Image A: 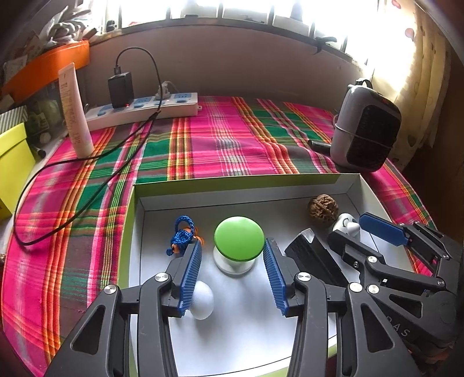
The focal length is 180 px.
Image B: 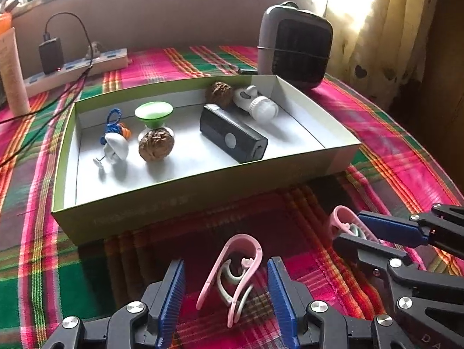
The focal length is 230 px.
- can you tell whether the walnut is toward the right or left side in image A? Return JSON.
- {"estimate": "right"}
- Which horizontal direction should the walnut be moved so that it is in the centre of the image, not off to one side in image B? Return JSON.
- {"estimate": "right"}
